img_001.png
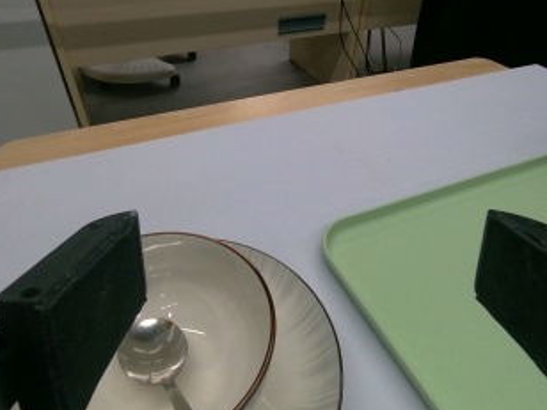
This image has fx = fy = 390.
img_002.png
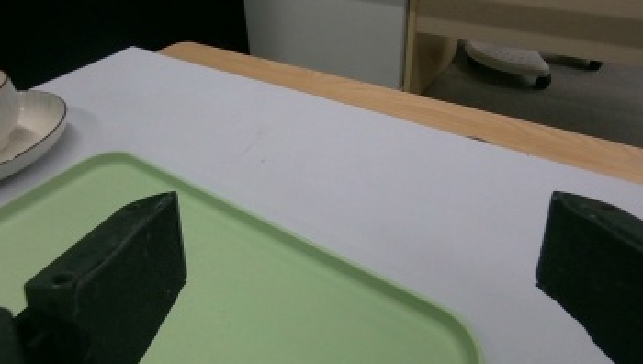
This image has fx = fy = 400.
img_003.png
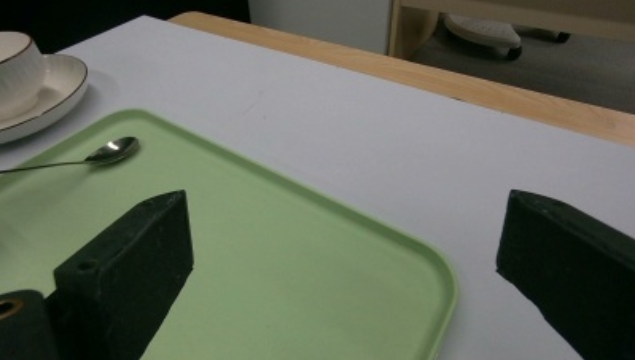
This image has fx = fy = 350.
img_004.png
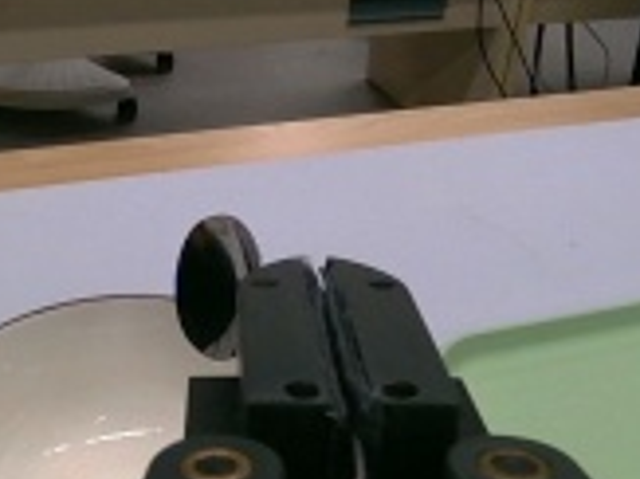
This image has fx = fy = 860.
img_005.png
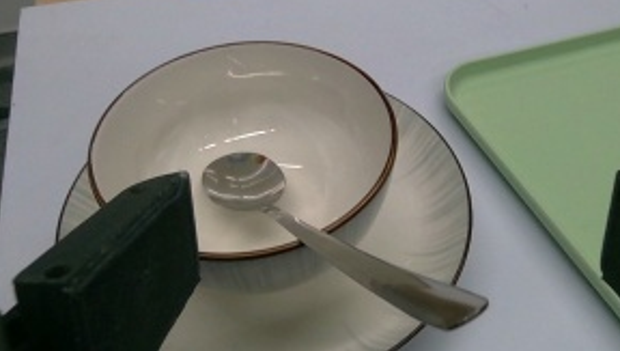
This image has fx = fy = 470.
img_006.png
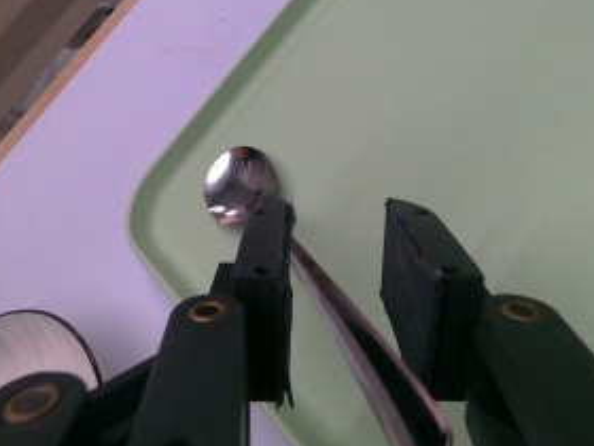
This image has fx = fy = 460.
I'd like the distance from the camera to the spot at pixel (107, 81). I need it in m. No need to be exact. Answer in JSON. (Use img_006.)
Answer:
{"value_m": 0.34}
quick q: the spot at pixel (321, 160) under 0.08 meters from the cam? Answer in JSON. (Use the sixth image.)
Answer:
{"value": false}
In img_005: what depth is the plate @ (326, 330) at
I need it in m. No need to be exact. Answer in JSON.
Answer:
{"value_m": 0.19}
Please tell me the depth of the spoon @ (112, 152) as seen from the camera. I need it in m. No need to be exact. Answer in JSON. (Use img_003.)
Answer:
{"value_m": 0.33}
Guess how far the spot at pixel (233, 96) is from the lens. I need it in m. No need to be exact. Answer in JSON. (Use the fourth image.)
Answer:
{"value_m": 2.10}
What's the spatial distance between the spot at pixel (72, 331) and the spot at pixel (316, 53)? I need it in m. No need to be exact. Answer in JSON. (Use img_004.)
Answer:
{"value_m": 2.24}
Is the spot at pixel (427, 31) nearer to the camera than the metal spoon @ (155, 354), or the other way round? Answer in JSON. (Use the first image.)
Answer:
{"value": "metal spoon @ (155, 354)"}
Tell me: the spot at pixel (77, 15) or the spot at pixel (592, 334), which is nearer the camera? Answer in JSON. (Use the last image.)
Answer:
{"value": "spot at pixel (592, 334)"}
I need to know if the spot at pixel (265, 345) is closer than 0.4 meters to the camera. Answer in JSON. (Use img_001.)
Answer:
{"value": true}
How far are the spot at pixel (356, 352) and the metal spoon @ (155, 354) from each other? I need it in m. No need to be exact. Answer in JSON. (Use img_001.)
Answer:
{"value_m": 0.12}
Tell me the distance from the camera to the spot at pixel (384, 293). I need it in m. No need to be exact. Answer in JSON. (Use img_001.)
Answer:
{"value_m": 0.28}
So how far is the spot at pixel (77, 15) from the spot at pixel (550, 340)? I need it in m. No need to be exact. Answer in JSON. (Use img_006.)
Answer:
{"value_m": 1.47}
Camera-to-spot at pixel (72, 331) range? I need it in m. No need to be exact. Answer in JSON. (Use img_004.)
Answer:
{"value_m": 0.25}
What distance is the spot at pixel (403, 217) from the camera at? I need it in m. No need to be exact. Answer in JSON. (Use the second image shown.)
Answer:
{"value_m": 0.31}
